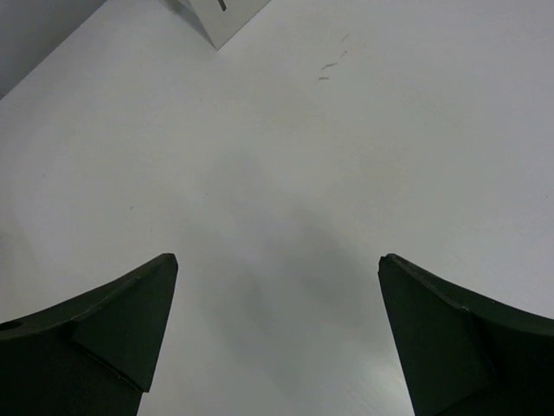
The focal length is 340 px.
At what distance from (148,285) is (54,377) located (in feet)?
0.162

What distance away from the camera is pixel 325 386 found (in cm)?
28.6

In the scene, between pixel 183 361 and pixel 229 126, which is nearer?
pixel 183 361

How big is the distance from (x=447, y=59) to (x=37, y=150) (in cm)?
51.1

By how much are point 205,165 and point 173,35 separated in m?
0.205

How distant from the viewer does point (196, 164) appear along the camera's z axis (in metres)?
0.380

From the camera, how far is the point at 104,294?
3.87 inches

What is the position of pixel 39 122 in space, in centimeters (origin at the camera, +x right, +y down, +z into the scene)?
(-33.5, -12.3, 46.2)

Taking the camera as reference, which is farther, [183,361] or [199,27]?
[199,27]

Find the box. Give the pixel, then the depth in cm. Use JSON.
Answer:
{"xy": [221, 13], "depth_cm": 38.9}

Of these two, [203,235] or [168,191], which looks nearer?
[203,235]

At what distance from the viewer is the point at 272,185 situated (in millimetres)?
351

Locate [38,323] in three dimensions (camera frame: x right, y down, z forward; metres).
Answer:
(-0.055, 0.025, 0.076)

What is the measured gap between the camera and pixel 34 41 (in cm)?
54.7

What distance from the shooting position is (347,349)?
0.953 feet

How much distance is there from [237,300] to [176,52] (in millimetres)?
326

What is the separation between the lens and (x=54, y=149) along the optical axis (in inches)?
17.34

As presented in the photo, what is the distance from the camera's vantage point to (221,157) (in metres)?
0.375
